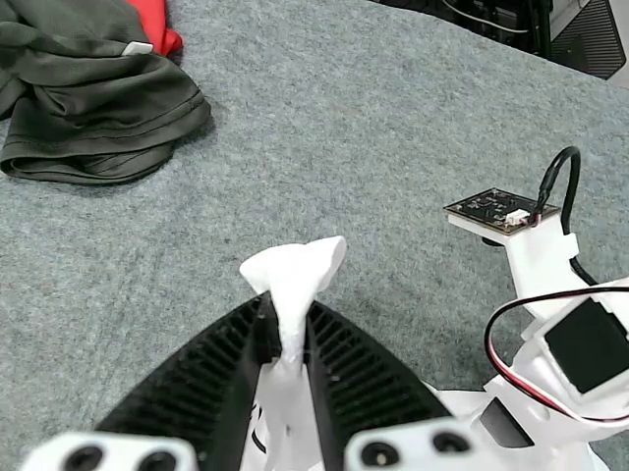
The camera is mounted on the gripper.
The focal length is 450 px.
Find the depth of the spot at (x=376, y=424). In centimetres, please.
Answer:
Approx. 8.6 centimetres.
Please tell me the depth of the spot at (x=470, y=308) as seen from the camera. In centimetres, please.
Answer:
Approx. 31.5 centimetres.
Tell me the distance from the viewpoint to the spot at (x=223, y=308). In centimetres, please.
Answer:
Approx. 28.3 centimetres.
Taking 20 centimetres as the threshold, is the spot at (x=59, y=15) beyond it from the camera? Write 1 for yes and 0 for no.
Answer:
1
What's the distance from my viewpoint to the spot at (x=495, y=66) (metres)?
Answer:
Approx. 0.427 metres.
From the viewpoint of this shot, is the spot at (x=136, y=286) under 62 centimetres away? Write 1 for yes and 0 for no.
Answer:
1
